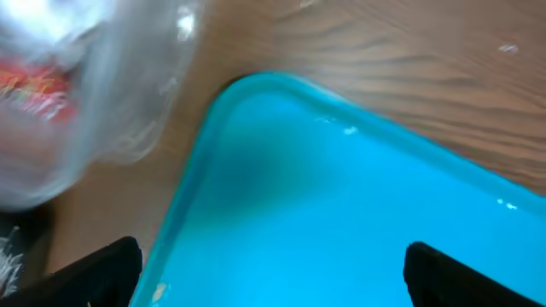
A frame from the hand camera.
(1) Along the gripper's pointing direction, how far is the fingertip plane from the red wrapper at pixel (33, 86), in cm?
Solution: About 11.2 cm, forward only.
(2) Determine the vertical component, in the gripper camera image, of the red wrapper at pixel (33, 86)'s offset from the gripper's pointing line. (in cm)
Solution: Move 3.3 cm up.
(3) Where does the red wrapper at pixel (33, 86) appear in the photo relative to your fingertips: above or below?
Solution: The red wrapper at pixel (33, 86) appears above the fingertips in the photo.
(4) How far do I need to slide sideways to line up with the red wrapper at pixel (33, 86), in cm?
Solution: Best guess: 15.8 cm to the left.
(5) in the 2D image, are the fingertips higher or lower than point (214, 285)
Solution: The fingertips are higher in the 2D image.
